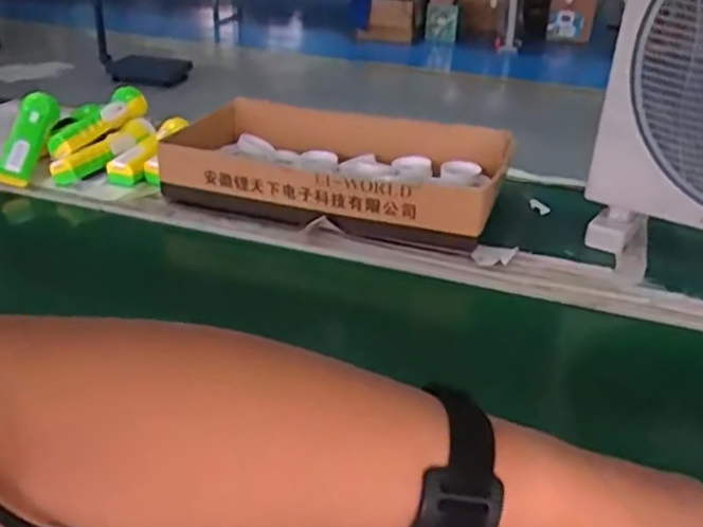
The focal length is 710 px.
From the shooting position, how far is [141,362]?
0.256 m

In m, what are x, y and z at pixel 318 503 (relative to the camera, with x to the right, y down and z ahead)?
(-0.014, 0.099, 0.291)

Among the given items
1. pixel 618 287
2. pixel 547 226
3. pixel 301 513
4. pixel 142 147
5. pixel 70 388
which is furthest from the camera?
pixel 142 147

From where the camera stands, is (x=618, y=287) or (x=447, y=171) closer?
(x=618, y=287)

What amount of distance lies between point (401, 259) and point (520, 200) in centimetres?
20.4

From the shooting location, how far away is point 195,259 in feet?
3.076

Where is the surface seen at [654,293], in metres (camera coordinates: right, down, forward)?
(0.313, 0.031, 0.731)

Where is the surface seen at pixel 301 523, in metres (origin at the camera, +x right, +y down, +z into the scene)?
(-0.021, 0.107, 0.291)

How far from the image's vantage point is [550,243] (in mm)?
814

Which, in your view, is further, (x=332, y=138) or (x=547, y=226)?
(x=332, y=138)

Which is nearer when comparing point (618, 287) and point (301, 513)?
point (301, 513)

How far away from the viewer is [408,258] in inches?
32.06

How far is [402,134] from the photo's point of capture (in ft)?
3.390

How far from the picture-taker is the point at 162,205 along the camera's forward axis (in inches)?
34.97

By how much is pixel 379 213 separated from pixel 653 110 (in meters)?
0.312

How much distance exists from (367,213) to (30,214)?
19.14 inches

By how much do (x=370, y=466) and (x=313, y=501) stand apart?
2.7cm

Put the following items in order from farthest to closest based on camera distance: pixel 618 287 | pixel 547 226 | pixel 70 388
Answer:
pixel 547 226 > pixel 618 287 > pixel 70 388

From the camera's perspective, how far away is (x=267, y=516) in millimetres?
287

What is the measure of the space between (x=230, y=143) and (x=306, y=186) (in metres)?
0.235

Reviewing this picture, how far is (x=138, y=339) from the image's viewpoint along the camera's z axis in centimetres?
26.0

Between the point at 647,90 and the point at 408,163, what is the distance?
306 mm

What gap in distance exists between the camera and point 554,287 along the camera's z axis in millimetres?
751
